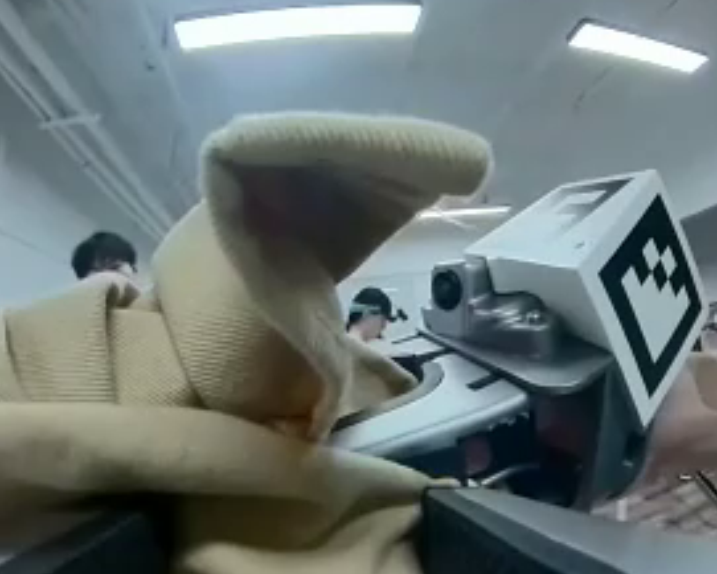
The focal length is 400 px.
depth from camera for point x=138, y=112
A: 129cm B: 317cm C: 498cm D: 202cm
B
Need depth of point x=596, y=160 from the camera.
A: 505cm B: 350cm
A
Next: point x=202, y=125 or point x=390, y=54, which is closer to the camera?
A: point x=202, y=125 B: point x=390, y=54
B
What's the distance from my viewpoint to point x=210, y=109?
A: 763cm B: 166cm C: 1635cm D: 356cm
D
